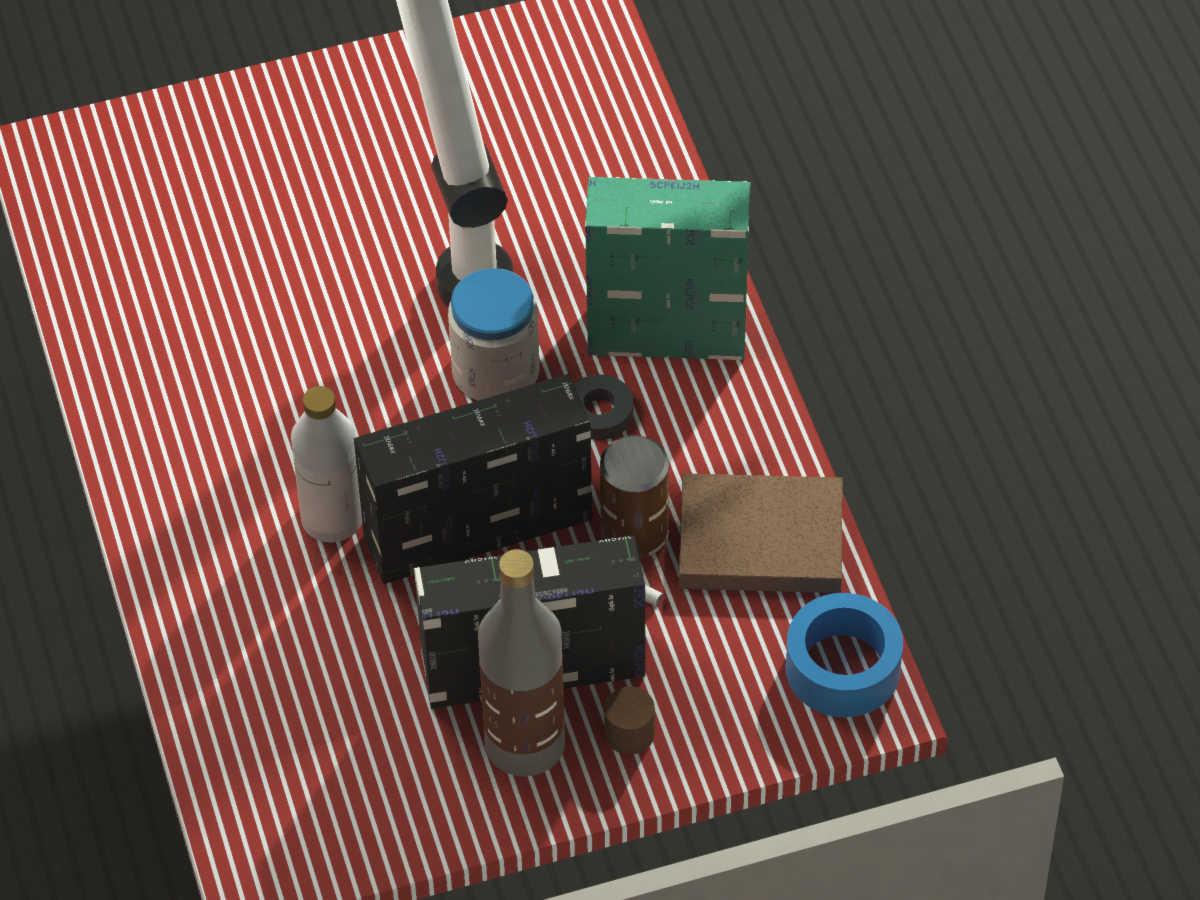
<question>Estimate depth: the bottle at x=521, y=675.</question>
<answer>3.58m</answer>
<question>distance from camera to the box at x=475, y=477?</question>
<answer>3.77m</answer>
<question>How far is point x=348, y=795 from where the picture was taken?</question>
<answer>3.71m</answer>
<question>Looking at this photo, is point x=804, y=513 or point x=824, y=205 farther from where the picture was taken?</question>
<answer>Point x=824, y=205</answer>
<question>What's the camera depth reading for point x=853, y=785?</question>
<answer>4.58m</answer>
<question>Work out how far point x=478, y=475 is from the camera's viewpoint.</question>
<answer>3.76m</answer>
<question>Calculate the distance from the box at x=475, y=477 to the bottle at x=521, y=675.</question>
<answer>0.26m</answer>
